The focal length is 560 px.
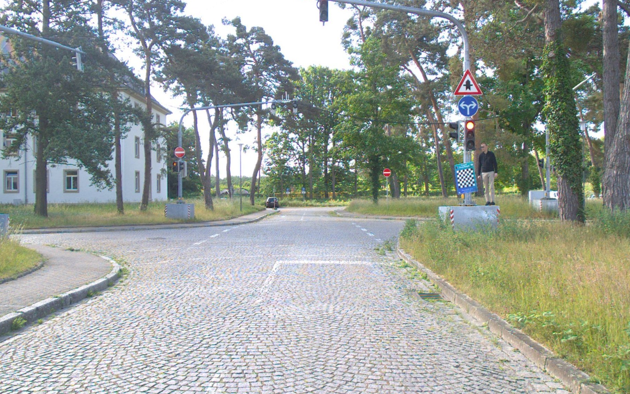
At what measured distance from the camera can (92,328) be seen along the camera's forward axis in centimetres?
699

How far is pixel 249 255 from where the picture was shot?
14711 millimetres

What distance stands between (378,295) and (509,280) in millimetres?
1979

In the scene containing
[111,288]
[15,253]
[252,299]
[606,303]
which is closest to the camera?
[606,303]

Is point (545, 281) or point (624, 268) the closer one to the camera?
point (624, 268)

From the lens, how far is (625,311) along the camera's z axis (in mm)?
5216

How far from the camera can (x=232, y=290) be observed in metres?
9.24

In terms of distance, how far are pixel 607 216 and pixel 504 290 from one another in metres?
6.80

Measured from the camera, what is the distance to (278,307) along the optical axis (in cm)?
764

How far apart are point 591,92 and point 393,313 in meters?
20.0

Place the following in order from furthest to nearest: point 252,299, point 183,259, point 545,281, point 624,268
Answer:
point 183,259 > point 252,299 > point 545,281 > point 624,268

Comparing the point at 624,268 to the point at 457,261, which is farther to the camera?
the point at 457,261

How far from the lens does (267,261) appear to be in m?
13.4

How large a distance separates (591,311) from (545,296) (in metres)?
1.43

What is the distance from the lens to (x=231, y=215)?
4003 cm

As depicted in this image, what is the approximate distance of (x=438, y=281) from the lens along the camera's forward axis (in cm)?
1016

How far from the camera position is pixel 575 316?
19.5ft

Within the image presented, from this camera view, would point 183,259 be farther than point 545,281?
Yes

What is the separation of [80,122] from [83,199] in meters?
25.4

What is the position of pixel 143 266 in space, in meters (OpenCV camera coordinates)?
(-4.28, 1.65, 14.11)

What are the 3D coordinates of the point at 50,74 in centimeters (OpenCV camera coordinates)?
(-1346, -591, 2877)

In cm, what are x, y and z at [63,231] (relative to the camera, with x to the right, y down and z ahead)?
(-1183, 155, 2664)

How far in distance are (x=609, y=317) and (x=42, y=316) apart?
7.05 m
